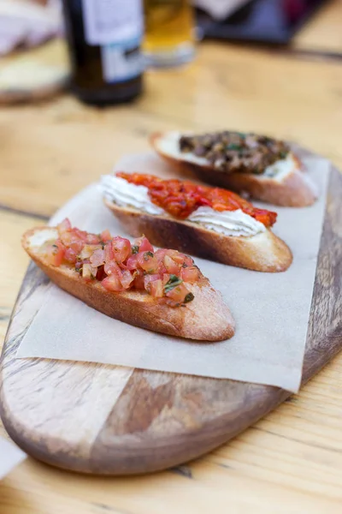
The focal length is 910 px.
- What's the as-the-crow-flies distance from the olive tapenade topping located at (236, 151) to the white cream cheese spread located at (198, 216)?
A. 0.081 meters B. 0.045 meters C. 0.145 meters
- A
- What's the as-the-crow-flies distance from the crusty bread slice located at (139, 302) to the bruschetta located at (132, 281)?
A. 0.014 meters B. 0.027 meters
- A
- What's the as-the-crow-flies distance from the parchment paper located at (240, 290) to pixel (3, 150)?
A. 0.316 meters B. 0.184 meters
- A
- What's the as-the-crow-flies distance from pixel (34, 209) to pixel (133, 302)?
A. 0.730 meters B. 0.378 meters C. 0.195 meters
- C
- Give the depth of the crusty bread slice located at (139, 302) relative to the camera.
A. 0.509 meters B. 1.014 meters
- A
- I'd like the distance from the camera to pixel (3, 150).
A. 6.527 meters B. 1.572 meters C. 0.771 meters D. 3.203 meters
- C
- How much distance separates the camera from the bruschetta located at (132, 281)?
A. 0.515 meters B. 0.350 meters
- A
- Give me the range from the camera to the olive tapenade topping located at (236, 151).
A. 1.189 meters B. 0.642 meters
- B
